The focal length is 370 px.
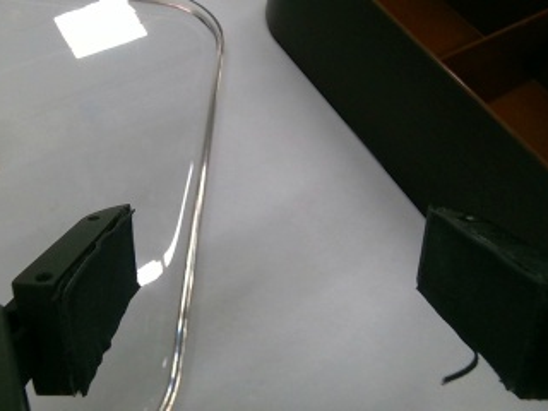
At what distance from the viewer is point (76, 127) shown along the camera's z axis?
0.182 meters

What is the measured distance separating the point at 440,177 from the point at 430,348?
75 mm

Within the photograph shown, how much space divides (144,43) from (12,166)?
0.102 metres

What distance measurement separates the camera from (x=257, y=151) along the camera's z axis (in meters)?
0.193

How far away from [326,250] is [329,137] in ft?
0.212

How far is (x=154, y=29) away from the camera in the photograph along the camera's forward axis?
8.61 inches

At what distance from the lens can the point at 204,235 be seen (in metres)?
0.169

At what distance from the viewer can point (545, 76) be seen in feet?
0.778

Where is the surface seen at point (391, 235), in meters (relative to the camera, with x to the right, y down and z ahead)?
(0.056, 0.015, 0.185)

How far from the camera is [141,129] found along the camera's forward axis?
18.8 cm

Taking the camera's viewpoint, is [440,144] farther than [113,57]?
No

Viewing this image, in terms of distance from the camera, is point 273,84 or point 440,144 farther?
point 273,84

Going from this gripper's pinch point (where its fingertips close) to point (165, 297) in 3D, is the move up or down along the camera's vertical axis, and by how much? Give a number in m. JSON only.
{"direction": "down", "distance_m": 0.031}

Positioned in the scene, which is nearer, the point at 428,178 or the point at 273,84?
the point at 428,178

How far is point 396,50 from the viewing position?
161mm

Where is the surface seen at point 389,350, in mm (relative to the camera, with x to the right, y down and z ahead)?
(49, 61, 161)

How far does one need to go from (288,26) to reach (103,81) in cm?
10.8

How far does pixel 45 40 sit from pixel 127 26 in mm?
47

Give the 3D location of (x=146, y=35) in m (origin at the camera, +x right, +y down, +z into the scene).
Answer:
(-0.076, -0.102, 0.216)

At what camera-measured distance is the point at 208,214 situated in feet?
0.571

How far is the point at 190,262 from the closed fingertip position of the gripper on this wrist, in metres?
0.064

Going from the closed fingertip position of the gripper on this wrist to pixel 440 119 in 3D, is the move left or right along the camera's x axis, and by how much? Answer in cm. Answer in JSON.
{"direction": "right", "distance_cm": 6.7}

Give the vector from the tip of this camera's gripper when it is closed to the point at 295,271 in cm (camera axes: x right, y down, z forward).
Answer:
(0.9, 2.2, 5.5)

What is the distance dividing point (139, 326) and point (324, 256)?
0.087 meters

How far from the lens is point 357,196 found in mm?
191
